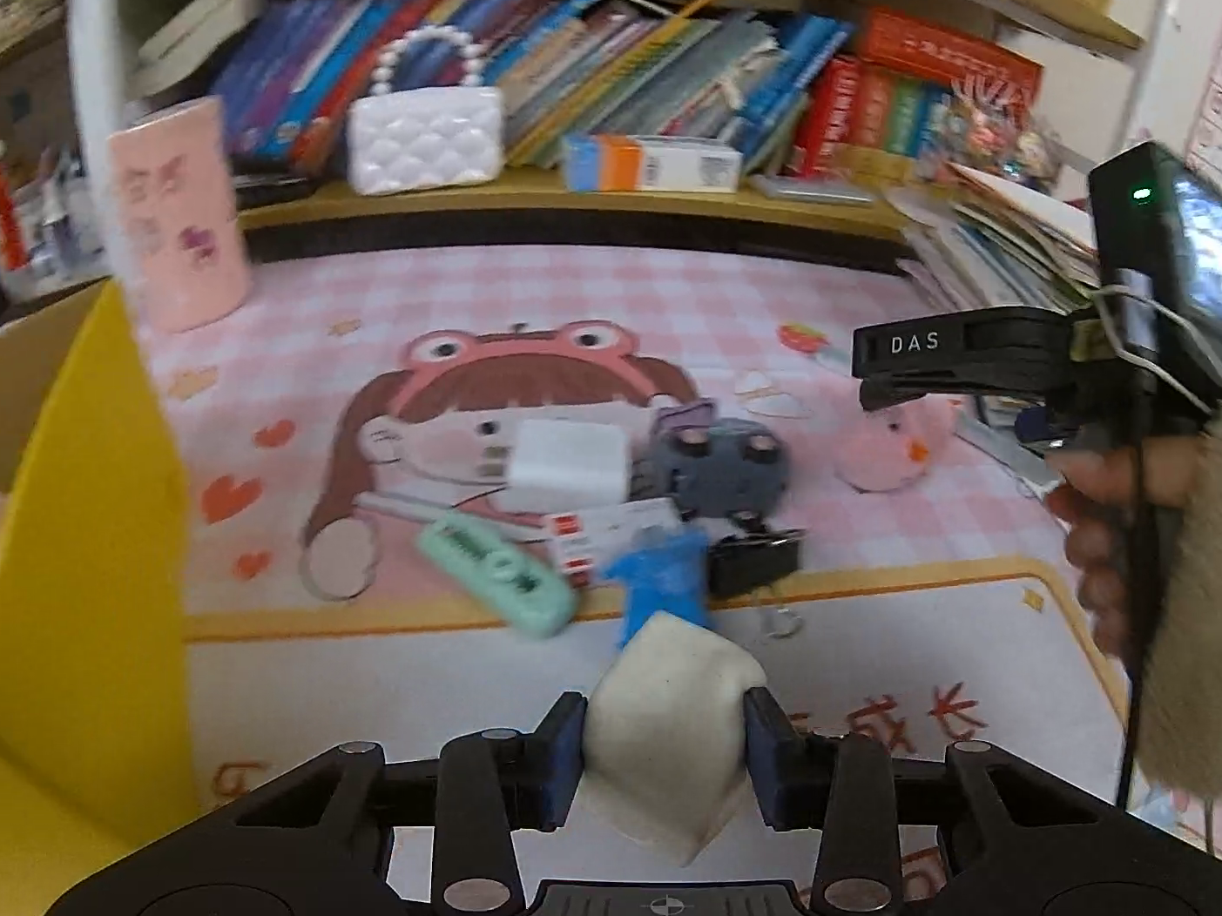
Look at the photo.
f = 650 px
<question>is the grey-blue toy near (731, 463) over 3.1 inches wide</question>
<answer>No</answer>
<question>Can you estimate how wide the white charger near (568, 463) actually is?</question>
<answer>Approximately 2.1 inches</answer>
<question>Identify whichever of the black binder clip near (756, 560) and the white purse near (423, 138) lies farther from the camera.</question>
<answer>The white purse</answer>
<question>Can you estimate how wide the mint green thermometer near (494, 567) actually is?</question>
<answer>Approximately 1.0 inches</answer>
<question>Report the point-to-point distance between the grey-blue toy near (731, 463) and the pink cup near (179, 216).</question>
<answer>Approximately 16.0 inches</answer>
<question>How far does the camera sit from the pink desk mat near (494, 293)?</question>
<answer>Approximately 16.6 inches</answer>
